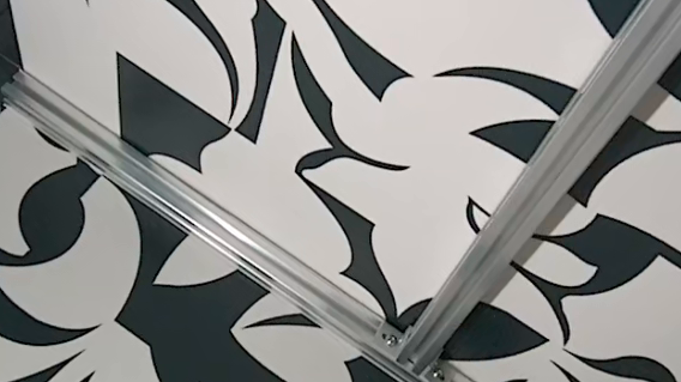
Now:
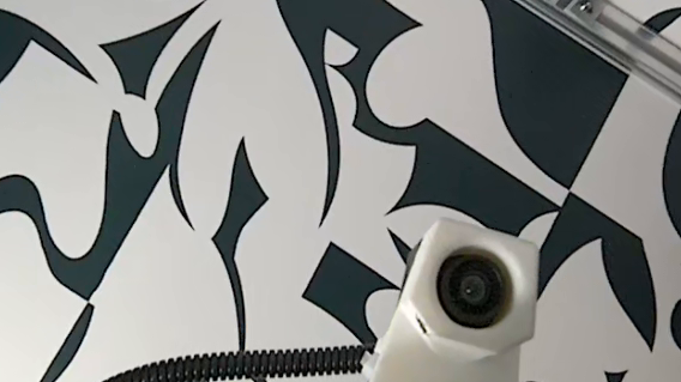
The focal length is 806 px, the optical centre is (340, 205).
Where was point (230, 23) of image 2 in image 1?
[103, 375]
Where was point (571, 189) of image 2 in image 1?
out of view
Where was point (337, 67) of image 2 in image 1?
out of view
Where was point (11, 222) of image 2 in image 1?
out of view
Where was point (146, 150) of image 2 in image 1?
out of view
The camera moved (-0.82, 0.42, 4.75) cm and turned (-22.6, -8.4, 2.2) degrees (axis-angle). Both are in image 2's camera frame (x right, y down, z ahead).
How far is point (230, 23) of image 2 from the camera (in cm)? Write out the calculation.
Match in image 1: (103, 375)
Lens distortion: small, but non-square pixels can throw off triangulation
Depth by eye ~ 76.9 cm
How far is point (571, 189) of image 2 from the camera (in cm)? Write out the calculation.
Match in image 1: out of view, so can't triangulate
Depth by eye ~ 77.9 cm
